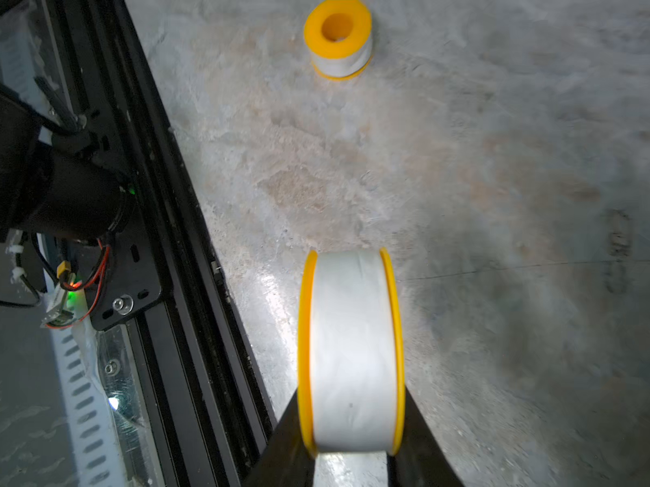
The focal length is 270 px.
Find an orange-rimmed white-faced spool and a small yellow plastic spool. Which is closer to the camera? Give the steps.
Orange-rimmed white-faced spool: at (349, 333), depth ≈ 7.1 cm
Small yellow plastic spool: at (338, 26), depth ≈ 23.4 cm
Compare the depths: 7.1 < 23.4
Closer: orange-rimmed white-faced spool
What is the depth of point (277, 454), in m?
0.065
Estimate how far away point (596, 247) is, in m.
0.195
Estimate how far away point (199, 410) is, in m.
0.214
